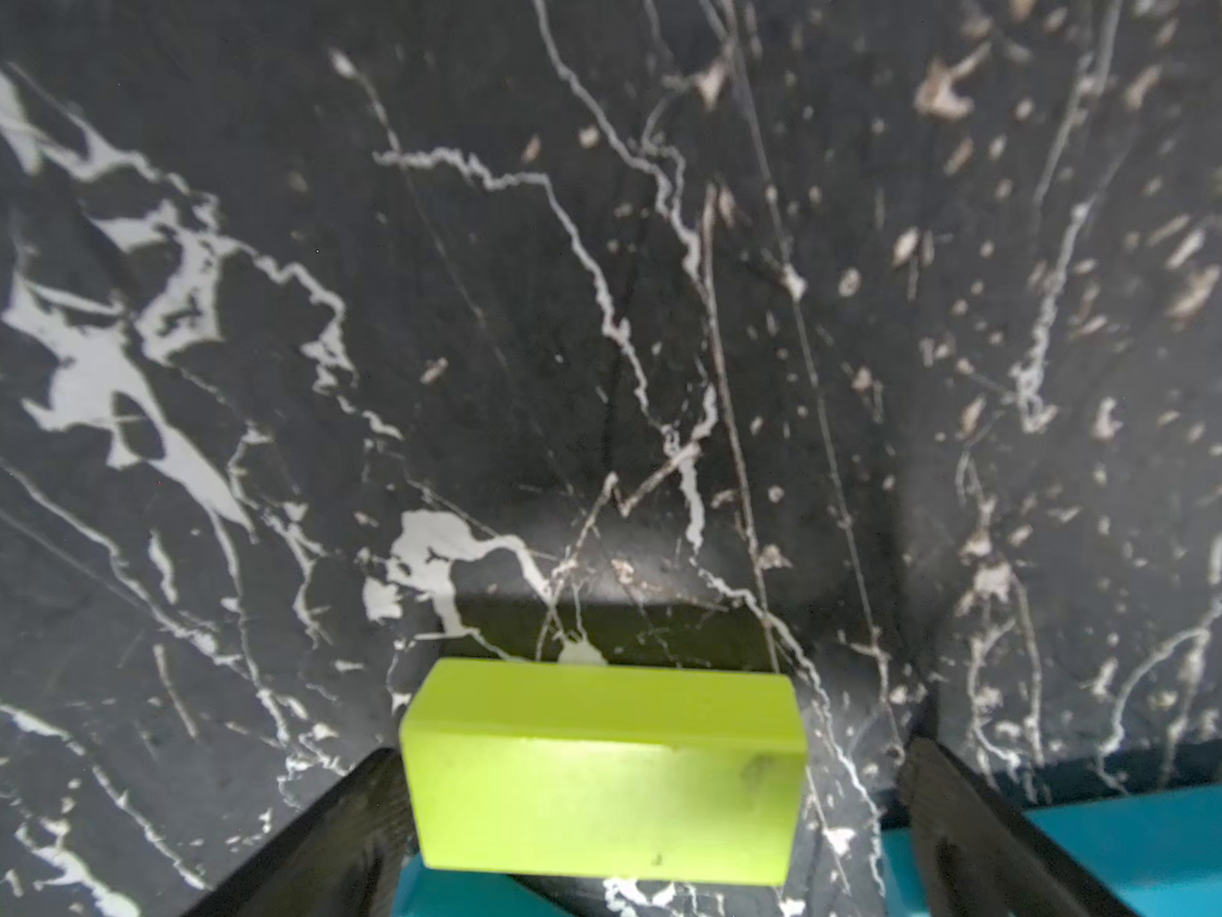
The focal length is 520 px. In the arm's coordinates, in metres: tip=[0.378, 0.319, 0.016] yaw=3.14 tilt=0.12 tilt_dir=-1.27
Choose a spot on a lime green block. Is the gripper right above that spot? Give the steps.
Lime green block: pixel (575, 771)
Going straight down, the gripper lands at: (667, 767)
Offset right in the image ≈ -0.013 m
Offset up in the image ≈ 0.015 m
Image right, in the arm's axes = (cos(yaw), sin(yaw)) = (cos(3.14), sin(3.14)) = (-1.000, 0.002)
Image up, in the arm's axes = (-sin(yaw), cos(yaw)) = (-0.002, -1.000)
Move = offset right · image right + offset up · image up = -0.013 · (-1.000, 0.002) + 0.015 · (-0.002, -1.000) = (0.013, -0.015) m
Goal = tip + move = (0.378, 0.319) + (0.013, -0.015) = (0.391, 0.304) m
Length of the move = √(0.013² + (-0.015)²) = 0.01985 m
Lined up (within 0.02 m)? 0.01985 < 0.02, so yes
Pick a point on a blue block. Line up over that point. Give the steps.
Blue block: pixel (441, 898)
Going straight down, the gripper lands at: (667, 767)
Offset right in the image ≈ -0.042 m
Offset up in the image ≈ -0.023 m
Image right, in the arm's axes = (cos(yaw), sin(yaw)) = (cos(3.14), sin(3.14)) = (-1.000, 0.002)
Image up, in the arm's axes = (-sin(yaw), cos(yaw)) = (-0.002, -1.000)
Move = offset right · image right + offset up · image up = -0.042 · (-1.000, 0.002) + (-0.023) · (-0.002, -1.000) = (0.042, 0.023) m
Goal = tip + move = (0.378, 0.319) + (0.042, 0.023) = (0.420, 0.342) m
Length of the move = √(0.042² + 0.023²) = 0.048 m
Lined up to begin with (within 0.02 m)? 0.048 ≥ 0.02, so no
